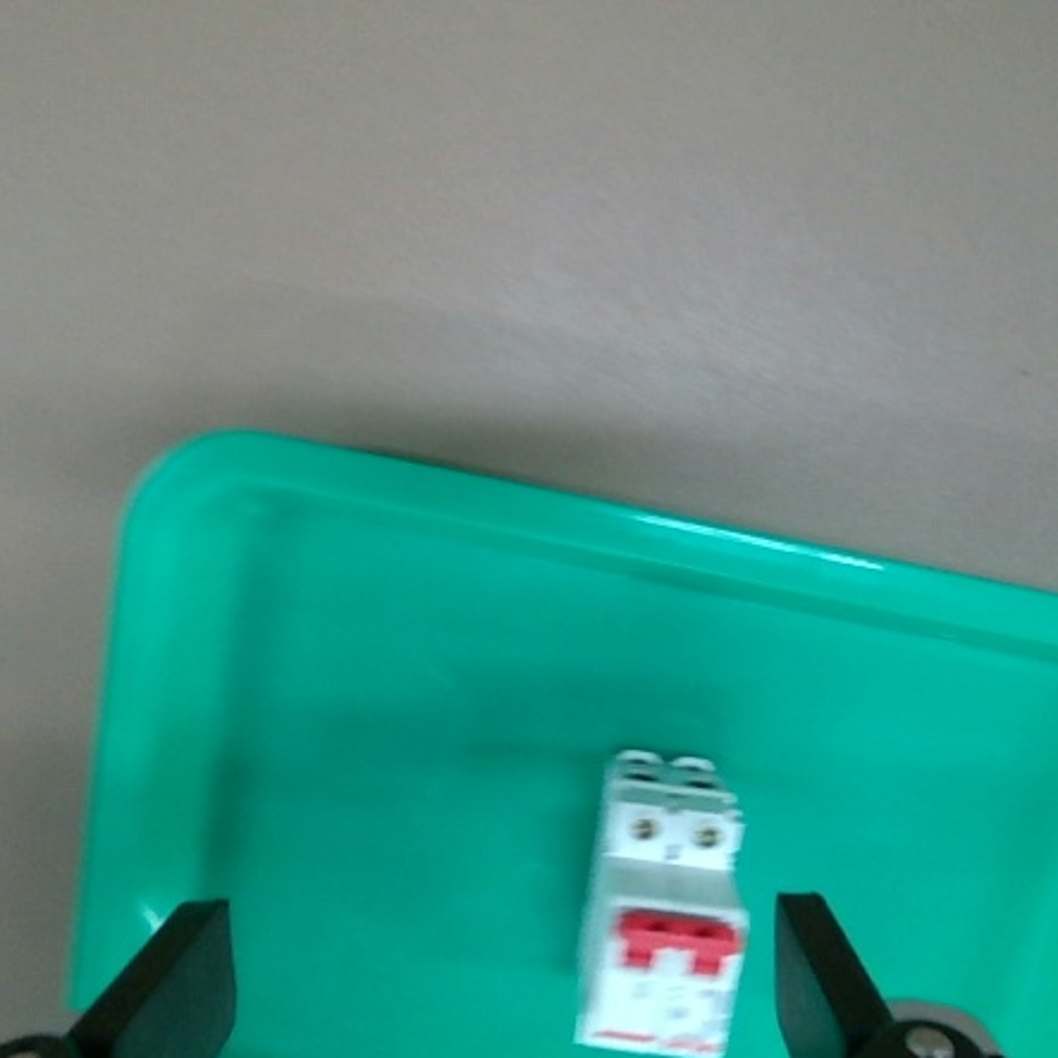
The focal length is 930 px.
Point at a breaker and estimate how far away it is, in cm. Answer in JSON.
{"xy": [667, 925], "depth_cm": 23.7}
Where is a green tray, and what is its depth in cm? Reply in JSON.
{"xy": [385, 662], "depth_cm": 29.4}
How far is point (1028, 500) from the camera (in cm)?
28.3
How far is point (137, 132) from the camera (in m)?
0.266
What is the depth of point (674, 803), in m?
0.263
